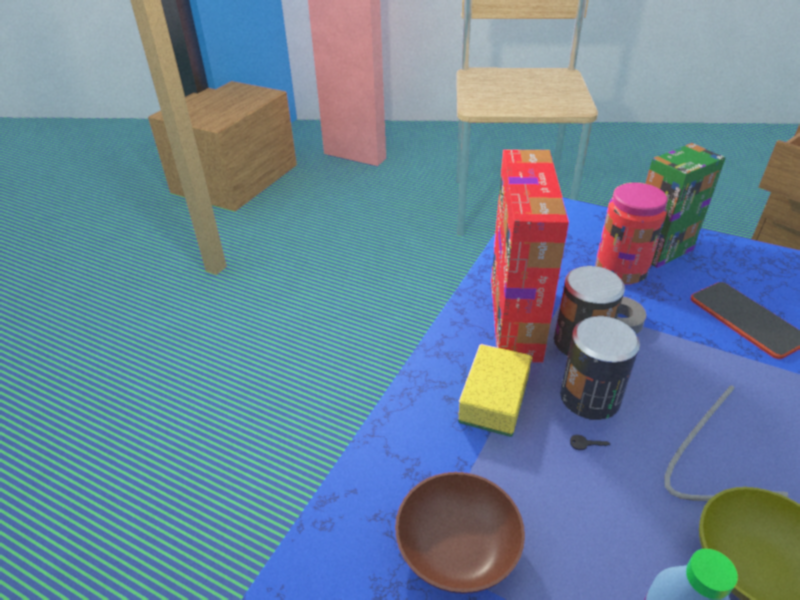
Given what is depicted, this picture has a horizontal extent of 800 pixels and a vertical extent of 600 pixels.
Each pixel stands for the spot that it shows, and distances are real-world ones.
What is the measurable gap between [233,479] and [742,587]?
3.738 ft

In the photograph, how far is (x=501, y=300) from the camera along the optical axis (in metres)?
0.797

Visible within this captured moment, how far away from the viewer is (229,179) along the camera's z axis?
228.9 cm

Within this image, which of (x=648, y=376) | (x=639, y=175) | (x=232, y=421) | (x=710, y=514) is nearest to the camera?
(x=710, y=514)

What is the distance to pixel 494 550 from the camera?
619 millimetres

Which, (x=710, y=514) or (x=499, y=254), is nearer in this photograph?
(x=710, y=514)

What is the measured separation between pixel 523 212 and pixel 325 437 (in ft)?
3.315

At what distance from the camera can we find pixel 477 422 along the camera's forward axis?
73.5 centimetres

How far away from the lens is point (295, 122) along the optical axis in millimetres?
3000

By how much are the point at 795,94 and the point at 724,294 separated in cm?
247.7

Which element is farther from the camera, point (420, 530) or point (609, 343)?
point (609, 343)

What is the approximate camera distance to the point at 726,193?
7.907 ft

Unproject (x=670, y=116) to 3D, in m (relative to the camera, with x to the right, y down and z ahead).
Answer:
(1.275, -0.865, 2.898)

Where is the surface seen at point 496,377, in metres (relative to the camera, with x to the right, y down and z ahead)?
(0.118, 0.095, 0.751)

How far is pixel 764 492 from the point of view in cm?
62.5

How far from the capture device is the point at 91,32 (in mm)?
2818

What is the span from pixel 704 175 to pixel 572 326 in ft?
1.081
